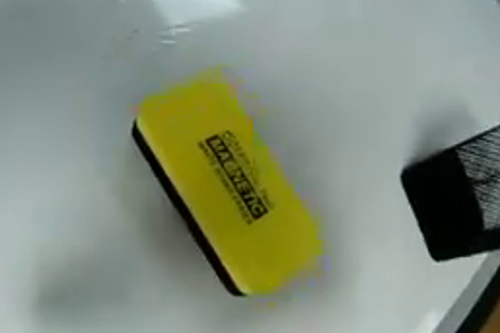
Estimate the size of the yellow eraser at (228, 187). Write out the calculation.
True size ~ 10.9 cm
Opposite edges: (169, 90), (285, 281)
Size in pixels = sqrt((285 - 169)**2 + (281 - 90)**2) = 223 px
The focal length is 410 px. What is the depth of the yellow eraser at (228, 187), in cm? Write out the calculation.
Depth = focal length * true size / size in pixels = 410 * 10.9 / 223 = 20.0 cm
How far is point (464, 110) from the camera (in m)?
0.305
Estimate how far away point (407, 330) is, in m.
0.237
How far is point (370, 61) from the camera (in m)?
0.279
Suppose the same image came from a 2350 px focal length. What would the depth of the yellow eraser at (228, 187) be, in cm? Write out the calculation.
Depth = focal length * true size / size in pixels = 2350 * 10.9 / 223 = 114.9 cm
